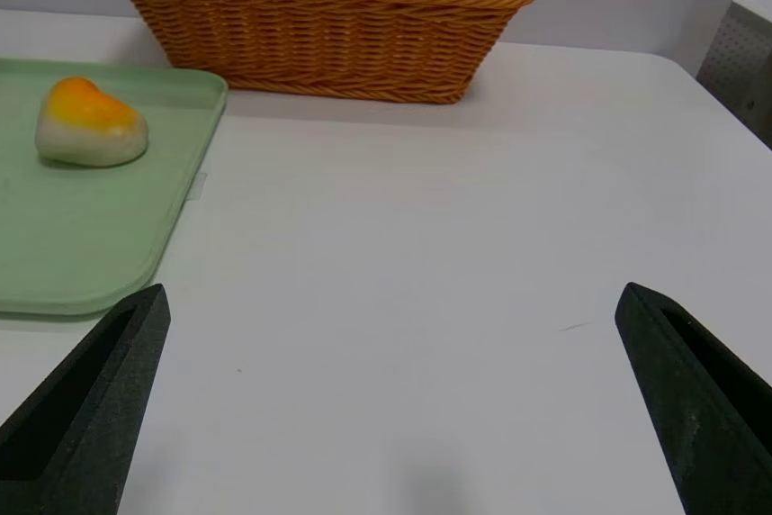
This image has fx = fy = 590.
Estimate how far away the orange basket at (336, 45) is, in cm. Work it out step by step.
True size ≈ 23.6 cm
Opposite edges: (165, 52), (488, 52)
Apparent size = 488 − 165 = 323 px
Distance from the camera = focal length × true size ÷ apparent size = 590 × 23.6 ÷ 323 = 43.1 cm
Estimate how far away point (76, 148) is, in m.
0.33
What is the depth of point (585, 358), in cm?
25.6
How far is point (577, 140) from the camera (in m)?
0.41
